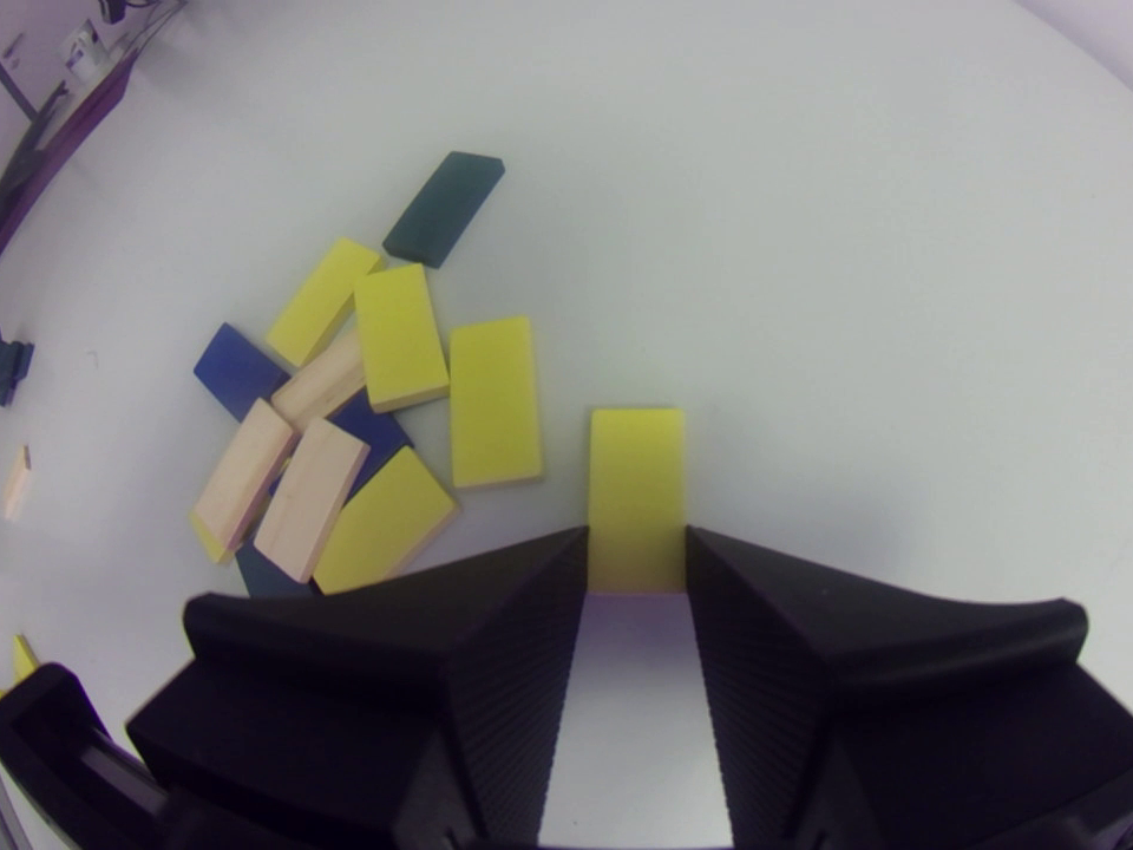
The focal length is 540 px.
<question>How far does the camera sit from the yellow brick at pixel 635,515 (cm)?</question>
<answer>12.2 centimetres</answer>
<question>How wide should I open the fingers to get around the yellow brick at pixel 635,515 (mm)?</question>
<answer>22 millimetres</answer>
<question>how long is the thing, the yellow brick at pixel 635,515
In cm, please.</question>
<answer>4.1 centimetres</answer>
